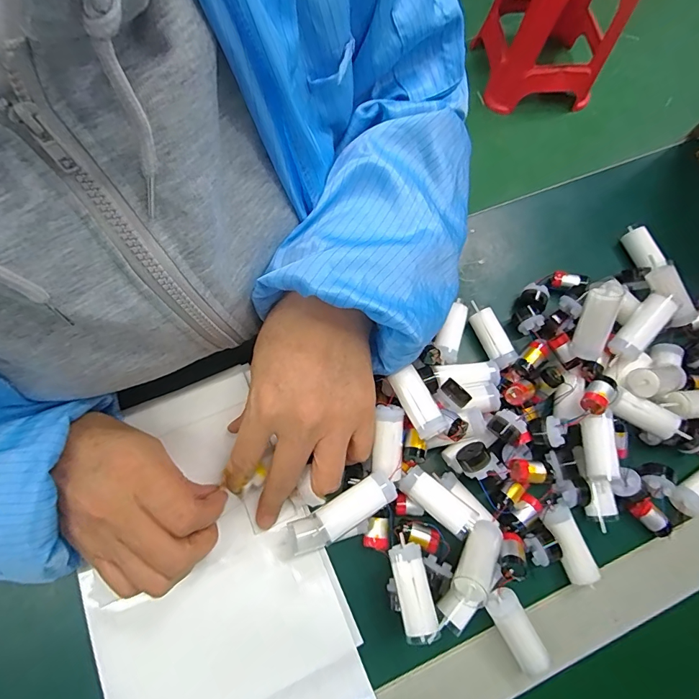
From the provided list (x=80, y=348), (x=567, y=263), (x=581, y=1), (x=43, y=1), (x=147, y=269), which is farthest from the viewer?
(x=581, y=1)

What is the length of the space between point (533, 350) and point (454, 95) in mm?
197

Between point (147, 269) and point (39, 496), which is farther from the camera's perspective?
point (39, 496)

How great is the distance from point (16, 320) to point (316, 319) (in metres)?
0.146

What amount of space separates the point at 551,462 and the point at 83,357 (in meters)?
0.305

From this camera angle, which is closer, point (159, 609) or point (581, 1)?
point (159, 609)

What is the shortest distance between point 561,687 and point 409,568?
813 millimetres

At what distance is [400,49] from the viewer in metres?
0.248

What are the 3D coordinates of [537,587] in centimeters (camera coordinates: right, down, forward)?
(13.4, 17.0, 28.9)

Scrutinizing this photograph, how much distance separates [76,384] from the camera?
0.227m

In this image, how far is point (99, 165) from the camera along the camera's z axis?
6.83 inches

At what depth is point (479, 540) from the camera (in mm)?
259

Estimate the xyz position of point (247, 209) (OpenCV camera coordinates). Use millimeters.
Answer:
(-56, -77, 223)

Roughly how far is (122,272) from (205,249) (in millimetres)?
39

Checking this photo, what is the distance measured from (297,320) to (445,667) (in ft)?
0.823

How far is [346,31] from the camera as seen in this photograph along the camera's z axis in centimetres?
21.7

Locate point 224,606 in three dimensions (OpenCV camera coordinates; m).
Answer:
(-0.084, 0.174, 0.274)

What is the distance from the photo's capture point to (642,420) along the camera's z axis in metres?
0.286

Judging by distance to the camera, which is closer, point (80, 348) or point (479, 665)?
point (80, 348)

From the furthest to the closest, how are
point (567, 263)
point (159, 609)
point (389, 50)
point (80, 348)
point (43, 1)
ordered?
1. point (567, 263)
2. point (159, 609)
3. point (389, 50)
4. point (80, 348)
5. point (43, 1)

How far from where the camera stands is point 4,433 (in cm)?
23.6

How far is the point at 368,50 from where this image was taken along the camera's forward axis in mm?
239

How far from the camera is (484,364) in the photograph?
0.316 meters
